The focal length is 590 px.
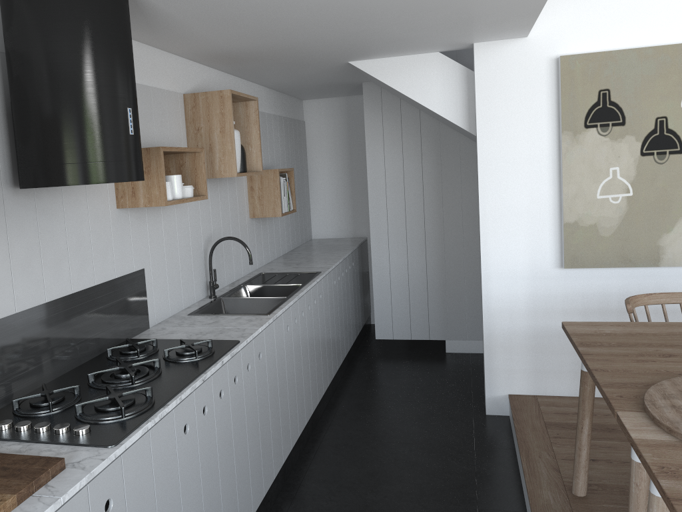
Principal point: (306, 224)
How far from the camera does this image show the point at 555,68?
3396 mm

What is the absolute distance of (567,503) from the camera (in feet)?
8.19

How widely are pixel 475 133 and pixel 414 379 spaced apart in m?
1.88

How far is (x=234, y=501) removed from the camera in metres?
2.39

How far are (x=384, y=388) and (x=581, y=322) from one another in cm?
199

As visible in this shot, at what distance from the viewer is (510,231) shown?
356 cm

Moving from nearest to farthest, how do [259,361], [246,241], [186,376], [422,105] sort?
[186,376], [259,361], [422,105], [246,241]

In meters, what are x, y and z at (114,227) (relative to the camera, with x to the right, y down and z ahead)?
(-0.86, 0.01, 2.63)

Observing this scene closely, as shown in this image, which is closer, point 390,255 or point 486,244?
point 486,244

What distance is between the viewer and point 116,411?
6.04 feet

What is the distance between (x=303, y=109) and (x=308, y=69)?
188 centimetres

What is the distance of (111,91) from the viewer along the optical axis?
6.35ft

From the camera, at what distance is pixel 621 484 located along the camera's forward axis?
261 centimetres

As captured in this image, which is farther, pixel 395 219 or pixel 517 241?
pixel 395 219

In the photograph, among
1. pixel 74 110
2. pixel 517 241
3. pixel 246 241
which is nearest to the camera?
pixel 74 110

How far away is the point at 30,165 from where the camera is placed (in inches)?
74.8

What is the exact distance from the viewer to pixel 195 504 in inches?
80.7

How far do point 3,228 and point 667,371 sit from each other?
2251 mm

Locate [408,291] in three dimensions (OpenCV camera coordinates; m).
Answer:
(0.86, 0.56, 4.97)

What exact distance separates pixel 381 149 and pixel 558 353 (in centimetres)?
214

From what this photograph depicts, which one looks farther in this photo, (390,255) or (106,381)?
(390,255)

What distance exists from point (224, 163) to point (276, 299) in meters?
0.83

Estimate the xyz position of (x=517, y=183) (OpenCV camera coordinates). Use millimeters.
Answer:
(1258, -243, 3516)
